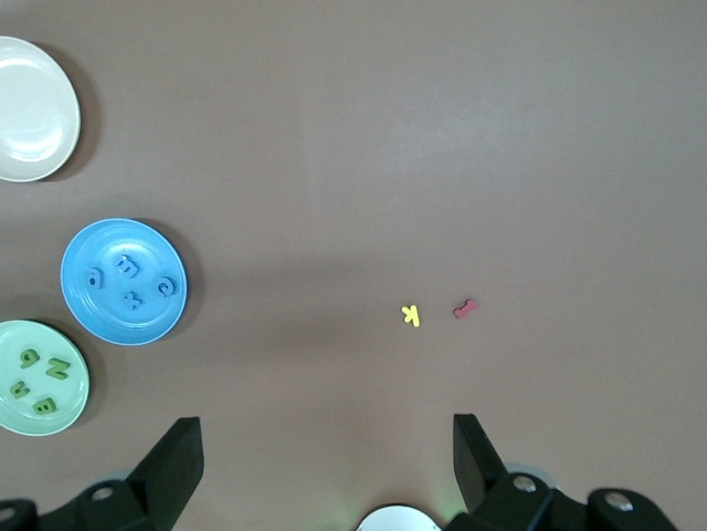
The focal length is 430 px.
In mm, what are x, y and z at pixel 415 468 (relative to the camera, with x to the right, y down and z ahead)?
(99, 333, 704)

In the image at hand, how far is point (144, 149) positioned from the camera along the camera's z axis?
634 millimetres

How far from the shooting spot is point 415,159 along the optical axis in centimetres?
61.6

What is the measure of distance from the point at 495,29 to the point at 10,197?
0.762 meters

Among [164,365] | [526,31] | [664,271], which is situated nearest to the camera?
[526,31]

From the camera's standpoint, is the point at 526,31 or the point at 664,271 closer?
the point at 526,31

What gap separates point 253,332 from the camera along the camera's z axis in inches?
26.63

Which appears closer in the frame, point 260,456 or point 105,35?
point 105,35

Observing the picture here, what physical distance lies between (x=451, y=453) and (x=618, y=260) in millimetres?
395

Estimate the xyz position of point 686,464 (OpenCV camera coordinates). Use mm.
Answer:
(528, 314, 677)

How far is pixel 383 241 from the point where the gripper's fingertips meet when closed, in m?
0.489

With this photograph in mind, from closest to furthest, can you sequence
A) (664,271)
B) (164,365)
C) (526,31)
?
(526,31)
(664,271)
(164,365)

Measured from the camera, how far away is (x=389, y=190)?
62.6cm

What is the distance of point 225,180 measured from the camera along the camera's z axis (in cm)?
63.6

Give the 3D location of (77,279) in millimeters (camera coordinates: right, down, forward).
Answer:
(-434, 19, 662)

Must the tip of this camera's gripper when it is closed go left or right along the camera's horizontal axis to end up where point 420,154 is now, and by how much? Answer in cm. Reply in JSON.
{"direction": "right", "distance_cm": 10.3}

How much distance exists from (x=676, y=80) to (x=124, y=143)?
787 millimetres

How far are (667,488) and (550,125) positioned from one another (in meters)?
0.609

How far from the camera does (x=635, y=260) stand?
0.623m

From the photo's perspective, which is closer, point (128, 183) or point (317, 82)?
point (317, 82)

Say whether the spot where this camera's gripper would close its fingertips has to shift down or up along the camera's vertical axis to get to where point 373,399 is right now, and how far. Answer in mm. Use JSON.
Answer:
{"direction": "down", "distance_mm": 153}

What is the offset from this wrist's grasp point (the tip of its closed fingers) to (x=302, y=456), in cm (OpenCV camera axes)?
(-7.9, 25.6, 54.8)

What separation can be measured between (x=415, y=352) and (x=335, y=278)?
171 millimetres

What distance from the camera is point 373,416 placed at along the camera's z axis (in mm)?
691

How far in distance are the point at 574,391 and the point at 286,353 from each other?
18.01 inches

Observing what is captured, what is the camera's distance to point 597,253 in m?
0.625

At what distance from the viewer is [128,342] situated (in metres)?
0.665
